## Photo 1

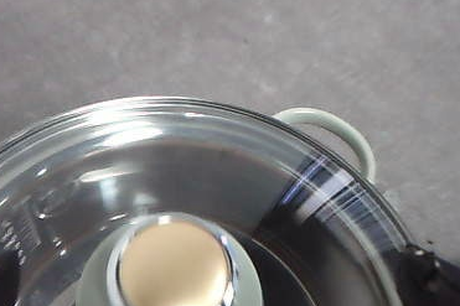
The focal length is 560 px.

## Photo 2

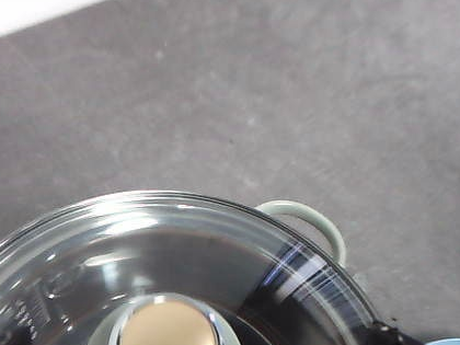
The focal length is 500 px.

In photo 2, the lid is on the left.
